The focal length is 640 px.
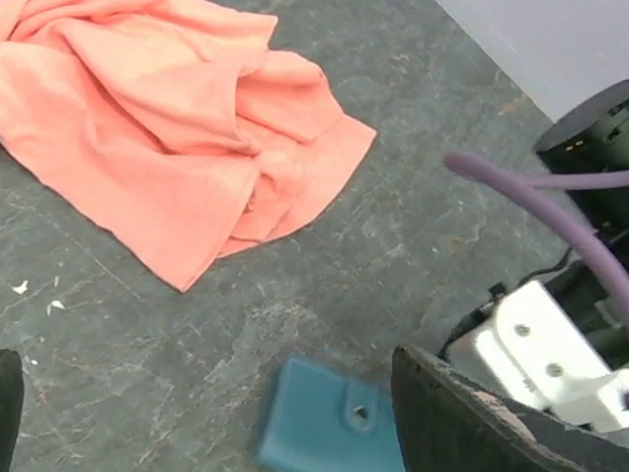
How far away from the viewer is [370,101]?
64.3cm

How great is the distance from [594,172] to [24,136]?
34.5cm

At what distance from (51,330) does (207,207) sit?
13.6 centimetres

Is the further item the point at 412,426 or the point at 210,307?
the point at 210,307

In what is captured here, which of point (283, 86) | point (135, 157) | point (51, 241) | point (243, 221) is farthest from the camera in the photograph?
point (283, 86)

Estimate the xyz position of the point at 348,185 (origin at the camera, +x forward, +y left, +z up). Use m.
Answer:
(0.557, -0.026, 0.042)

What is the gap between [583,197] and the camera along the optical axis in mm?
335

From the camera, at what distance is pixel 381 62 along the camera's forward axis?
692 mm

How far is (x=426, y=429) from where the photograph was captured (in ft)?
0.414

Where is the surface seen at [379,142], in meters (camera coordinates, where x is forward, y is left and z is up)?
(0.610, -0.056, 0.084)

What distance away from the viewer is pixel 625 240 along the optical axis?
13.32 inches

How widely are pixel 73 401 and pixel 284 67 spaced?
319 mm

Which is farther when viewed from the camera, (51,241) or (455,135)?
(455,135)

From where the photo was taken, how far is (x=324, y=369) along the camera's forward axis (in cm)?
41.0

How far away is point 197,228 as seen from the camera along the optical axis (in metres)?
0.440

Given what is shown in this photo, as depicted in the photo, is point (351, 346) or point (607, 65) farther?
point (607, 65)

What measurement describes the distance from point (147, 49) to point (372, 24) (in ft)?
1.079

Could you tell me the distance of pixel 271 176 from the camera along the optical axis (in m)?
0.482

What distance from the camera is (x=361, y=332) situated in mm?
469

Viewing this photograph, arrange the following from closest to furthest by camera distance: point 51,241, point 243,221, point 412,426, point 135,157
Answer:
point 412,426 < point 51,241 < point 135,157 < point 243,221

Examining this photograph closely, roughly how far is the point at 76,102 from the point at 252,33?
0.170m

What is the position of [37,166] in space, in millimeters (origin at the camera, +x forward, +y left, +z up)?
(427, 193, 49)

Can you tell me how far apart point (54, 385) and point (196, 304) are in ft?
0.362
